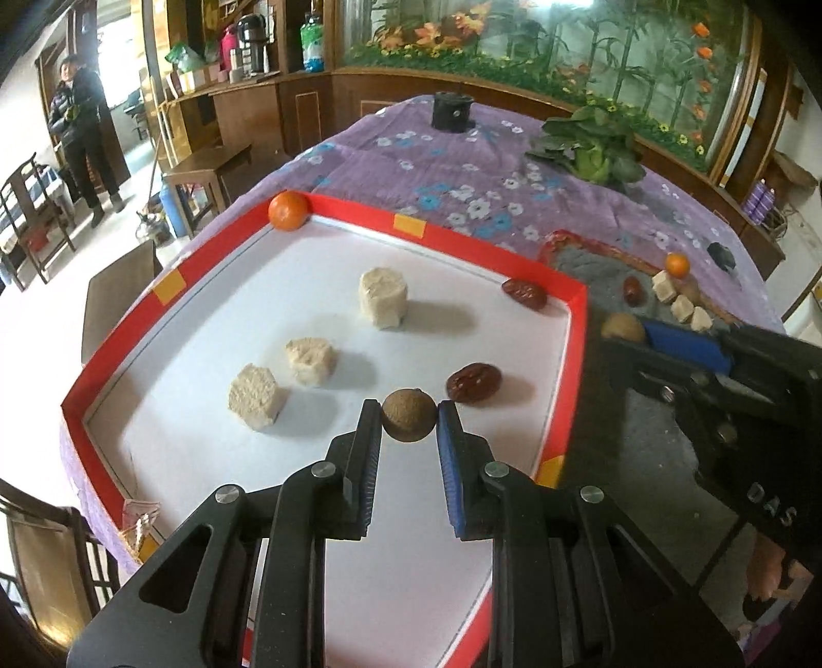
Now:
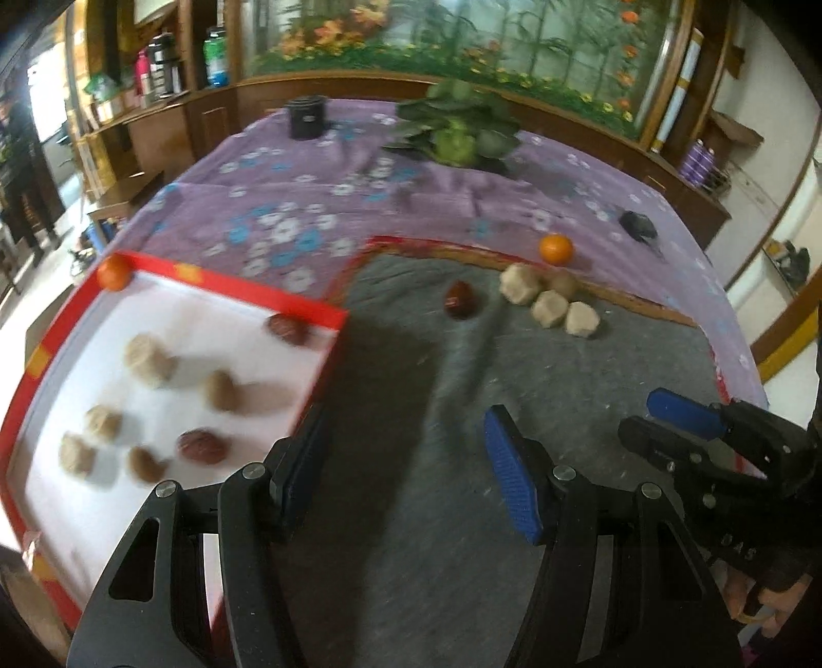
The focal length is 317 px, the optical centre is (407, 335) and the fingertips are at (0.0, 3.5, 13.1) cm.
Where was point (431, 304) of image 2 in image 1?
[611, 291]
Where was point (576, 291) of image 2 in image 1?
[697, 299]
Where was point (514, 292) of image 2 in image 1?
[662, 292]
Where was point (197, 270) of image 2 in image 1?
[419, 222]
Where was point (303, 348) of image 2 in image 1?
[541, 313]
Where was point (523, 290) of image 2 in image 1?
[669, 291]
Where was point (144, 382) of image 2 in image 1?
[377, 319]
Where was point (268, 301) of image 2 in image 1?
[505, 266]
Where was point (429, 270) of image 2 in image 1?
[606, 264]
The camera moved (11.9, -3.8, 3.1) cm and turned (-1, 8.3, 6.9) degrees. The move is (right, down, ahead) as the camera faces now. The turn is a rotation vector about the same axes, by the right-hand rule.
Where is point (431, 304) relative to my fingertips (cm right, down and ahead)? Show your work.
Same point in image 1: (611, 291)
Lens distortion: too large to triangulate
Depth by eye ~ 22.0 cm
Right of the camera = (x - centre x) * depth / focal length = (431 - 407) * 22.0 / 317 = 1.7 cm
Down from the camera = (y - centre y) * depth / focal length = (304 - 335) * 22.0 / 317 = -2.2 cm
From the fingertips = (right, down, depth) - fingertips = (1.7, -2.2, 22.0) - (0.0, 3.5, 13.1) = (1.7, -5.7, 8.9) cm
Between the fingers? no
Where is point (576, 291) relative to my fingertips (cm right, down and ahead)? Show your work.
Same point in image 1: (697, 299)
Lens distortion: too large to triangulate
Depth by eye ~ 22.2 cm
Right of the camera ~ 13.3 cm
Down from the camera ~ -3.4 cm
From the fingertips = (right, down, depth) - fingertips = (13.3, -3.4, 22.2) - (0.0, 3.5, 13.1) = (13.3, -6.9, 9.1) cm
Between the fingers? no
